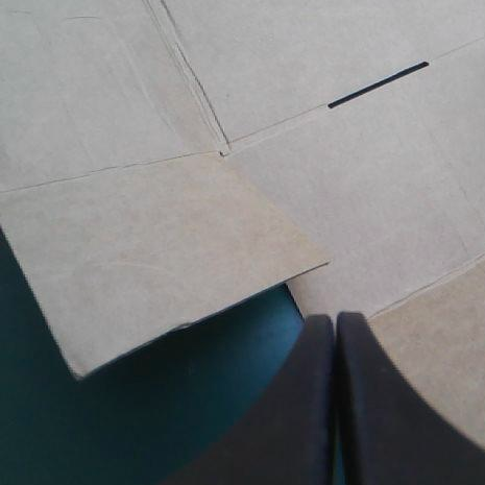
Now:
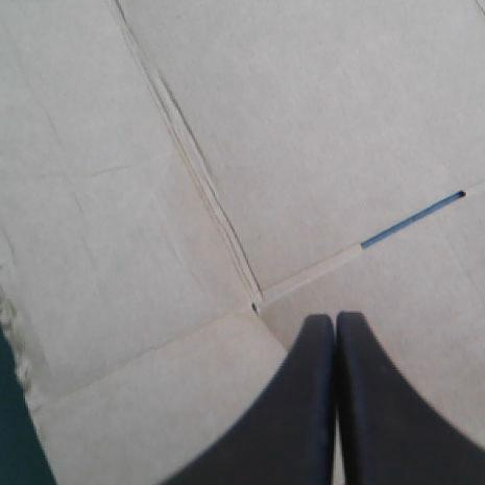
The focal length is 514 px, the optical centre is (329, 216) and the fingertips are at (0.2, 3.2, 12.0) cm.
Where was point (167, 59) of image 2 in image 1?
out of view
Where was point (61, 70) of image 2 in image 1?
out of view
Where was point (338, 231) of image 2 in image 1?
[306, 92]
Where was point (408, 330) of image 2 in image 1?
[373, 180]
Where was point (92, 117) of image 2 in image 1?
out of view
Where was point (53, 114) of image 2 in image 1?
out of view
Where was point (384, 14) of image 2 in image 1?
out of view
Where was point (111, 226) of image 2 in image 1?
[80, 64]
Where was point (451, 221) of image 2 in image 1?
[415, 87]
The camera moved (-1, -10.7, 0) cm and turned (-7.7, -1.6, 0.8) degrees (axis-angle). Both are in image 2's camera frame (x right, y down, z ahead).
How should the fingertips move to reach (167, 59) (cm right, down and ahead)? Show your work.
Same point in image 1: out of view, so can't triangulate
Depth ~ 26.0 cm
Right of the camera ~ -8.1 cm
Down from the camera ~ -7.8 cm
From the fingertips = (right, down, depth) - fingertips = (-8.1, -7.8, 26.0) - (0.2, 3.2, 12.0) = (-8.3, -11.0, 14.0) cm
Between the fingers? no
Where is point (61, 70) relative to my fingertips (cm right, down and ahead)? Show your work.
Same point in image 1: out of view, so can't triangulate
Depth ~ 25.6 cm
Right of the camera ~ -13.2 cm
Down from the camera ~ -7.2 cm
From the fingertips = (right, down, depth) - fingertips = (-13.2, -7.2, 25.6) - (0.2, 3.2, 12.0) = (-13.4, -10.4, 13.6) cm
Between the fingers? no
